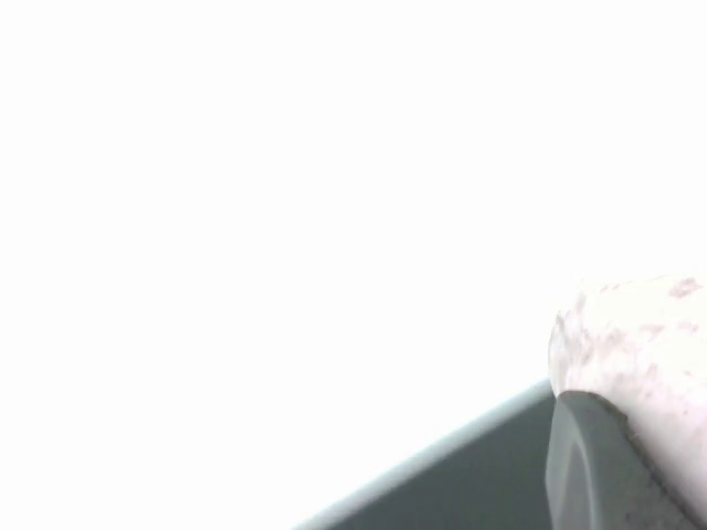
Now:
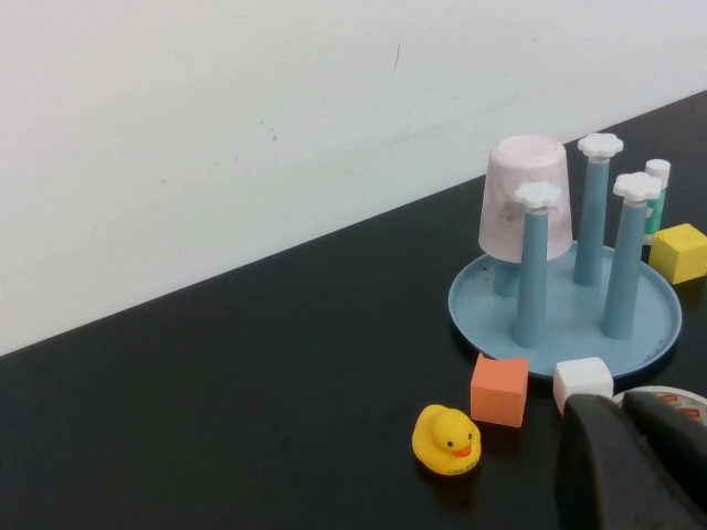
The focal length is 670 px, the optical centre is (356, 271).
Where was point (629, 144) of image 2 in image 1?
out of view
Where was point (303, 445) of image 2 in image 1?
out of view
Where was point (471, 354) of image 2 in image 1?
out of view
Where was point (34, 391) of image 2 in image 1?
out of view
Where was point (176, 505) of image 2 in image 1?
out of view
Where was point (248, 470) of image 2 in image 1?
out of view
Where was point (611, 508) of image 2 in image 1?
on the gripper
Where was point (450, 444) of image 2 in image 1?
out of view
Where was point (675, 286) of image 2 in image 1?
out of view
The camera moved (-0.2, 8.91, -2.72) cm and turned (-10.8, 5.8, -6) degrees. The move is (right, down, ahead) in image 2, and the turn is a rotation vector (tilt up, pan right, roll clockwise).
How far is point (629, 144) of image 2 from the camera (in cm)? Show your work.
In image 1: out of view, so can't triangulate
Depth by eye ≈ 78.7 cm
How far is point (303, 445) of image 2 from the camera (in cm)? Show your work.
In image 1: out of view, so can't triangulate
Depth by eye ≈ 46.0 cm
